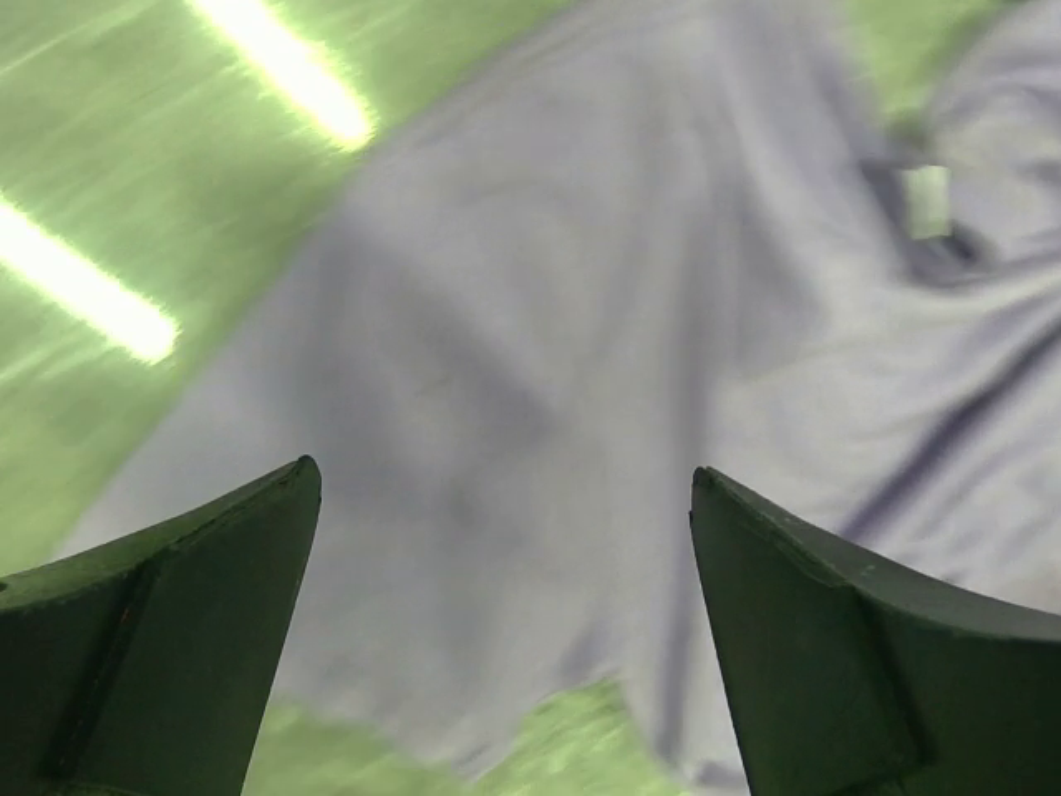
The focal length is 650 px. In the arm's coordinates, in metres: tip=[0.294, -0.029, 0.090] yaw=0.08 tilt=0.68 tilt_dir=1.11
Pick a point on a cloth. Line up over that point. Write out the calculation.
Cloth: pixel (632, 266)
Spot straight below the gripper: (421, 386)
Gap right in the image ≈ 0.077 m
Gap up in the image ≈ 0.038 m
Image right, in the arm's axes = (cos(yaw), sin(yaw)) = (cos(0.08), sin(0.08)) = (0.997, 0.080)
Image up, in the arm's axes = (-sin(yaw), cos(yaw)) = (-0.080, 0.997)
Move = gap right * image right + gap up * image up = 0.077 * (0.997, 0.080) + 0.038 * (-0.080, 0.997) = (0.074, 0.044) m
Target = tip + move = (0.294, -0.029) + (0.074, 0.044) = (0.368, 0.015) m
Distance to move = sqrt(0.074^2 + 0.044^2) = 0.086 m
Lined up before the move (within 0.02 m)? 0.086 >= 0.02, so no
